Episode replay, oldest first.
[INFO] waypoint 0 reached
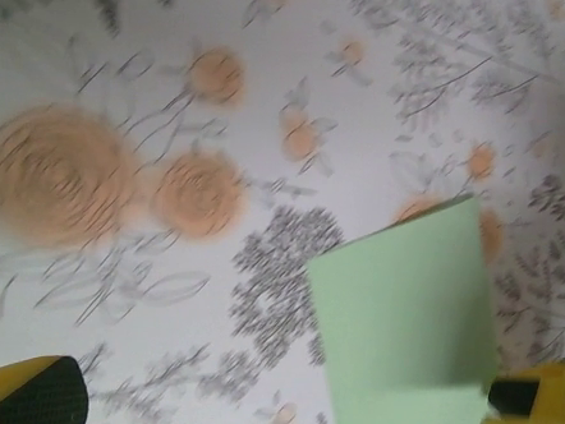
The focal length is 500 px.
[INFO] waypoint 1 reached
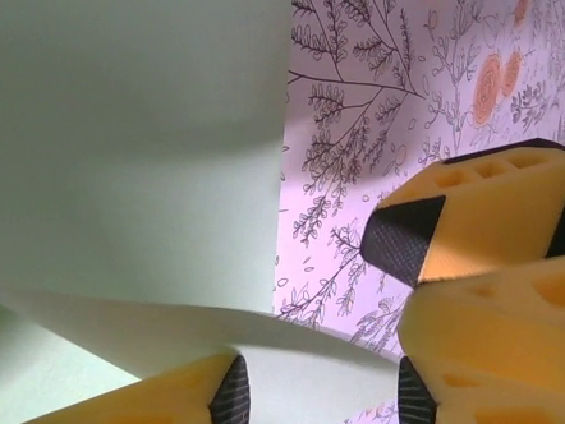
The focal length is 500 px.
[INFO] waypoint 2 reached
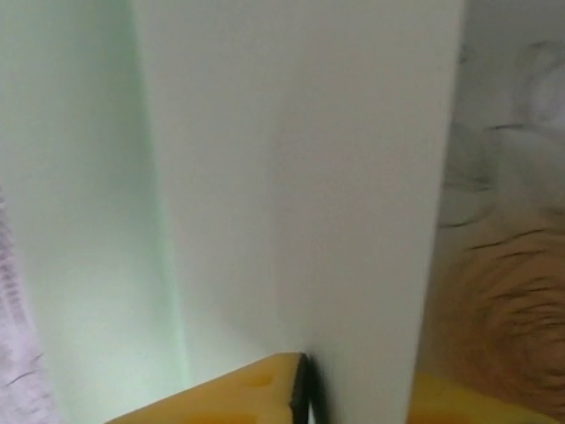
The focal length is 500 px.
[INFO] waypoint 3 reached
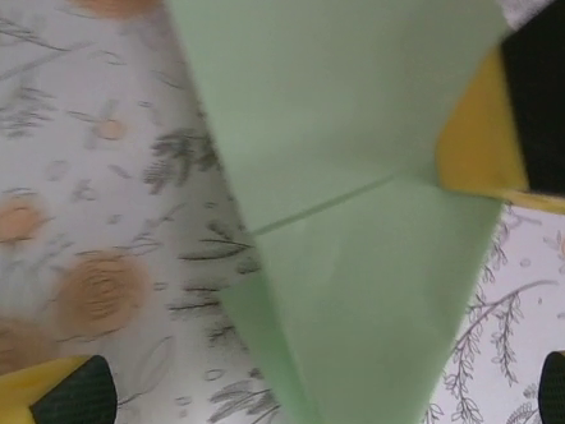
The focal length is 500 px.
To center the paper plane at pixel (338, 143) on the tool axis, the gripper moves 5 millimetres right and 16 millimetres up.
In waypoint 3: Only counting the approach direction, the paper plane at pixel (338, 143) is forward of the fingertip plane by 85 millimetres.
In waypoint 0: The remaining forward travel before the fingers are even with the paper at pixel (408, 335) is 103 millimetres.
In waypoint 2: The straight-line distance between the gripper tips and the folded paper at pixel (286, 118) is 49 millimetres.
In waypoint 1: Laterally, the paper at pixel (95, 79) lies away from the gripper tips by 43 millimetres left.
